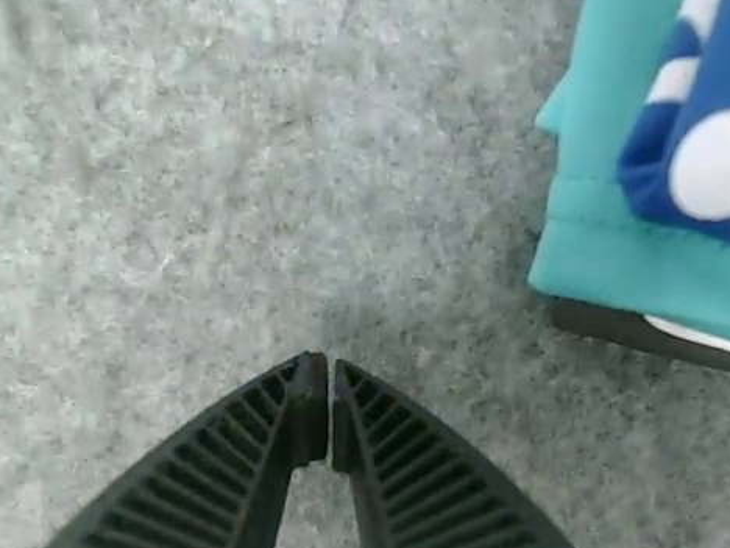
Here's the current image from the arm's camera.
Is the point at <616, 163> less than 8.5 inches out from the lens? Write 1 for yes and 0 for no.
1
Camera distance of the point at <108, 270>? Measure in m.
about 0.139 metres
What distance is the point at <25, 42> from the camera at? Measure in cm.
about 14.1 centimetres
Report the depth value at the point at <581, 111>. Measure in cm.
about 9.6 centimetres
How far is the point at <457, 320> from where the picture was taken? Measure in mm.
about 139 millimetres
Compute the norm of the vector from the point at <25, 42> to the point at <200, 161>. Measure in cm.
about 4.2 centimetres
